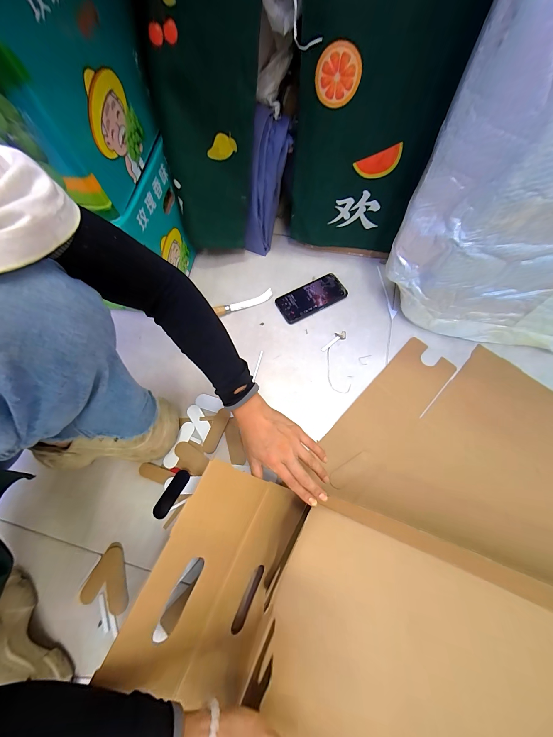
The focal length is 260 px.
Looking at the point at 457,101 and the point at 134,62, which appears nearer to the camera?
the point at 457,101

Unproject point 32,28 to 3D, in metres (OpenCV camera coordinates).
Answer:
(-0.254, -0.354, 0.272)

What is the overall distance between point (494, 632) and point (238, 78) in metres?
0.969

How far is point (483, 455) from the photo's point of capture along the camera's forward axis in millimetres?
478

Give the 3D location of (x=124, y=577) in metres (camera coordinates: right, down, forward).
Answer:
(-0.252, 0.347, 0.434)

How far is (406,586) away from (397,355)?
421mm

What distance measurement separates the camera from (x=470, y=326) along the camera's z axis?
54.6cm

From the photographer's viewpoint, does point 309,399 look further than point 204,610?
Yes

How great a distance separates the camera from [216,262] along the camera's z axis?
0.672 m

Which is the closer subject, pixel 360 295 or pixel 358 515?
pixel 358 515

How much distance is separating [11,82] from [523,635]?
3.224 ft

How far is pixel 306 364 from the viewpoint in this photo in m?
0.573

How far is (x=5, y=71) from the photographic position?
26.4 cm

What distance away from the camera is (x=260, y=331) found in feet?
1.997

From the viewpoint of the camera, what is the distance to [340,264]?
0.671 metres

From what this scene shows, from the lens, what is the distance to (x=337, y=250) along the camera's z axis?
2.221 ft

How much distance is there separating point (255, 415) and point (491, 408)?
1.565 ft

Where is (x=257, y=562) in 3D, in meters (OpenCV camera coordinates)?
(-0.028, 0.293, 0.395)

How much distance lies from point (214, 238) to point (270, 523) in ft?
2.020

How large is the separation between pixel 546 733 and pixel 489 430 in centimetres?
41.4

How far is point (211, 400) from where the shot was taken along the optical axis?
549mm
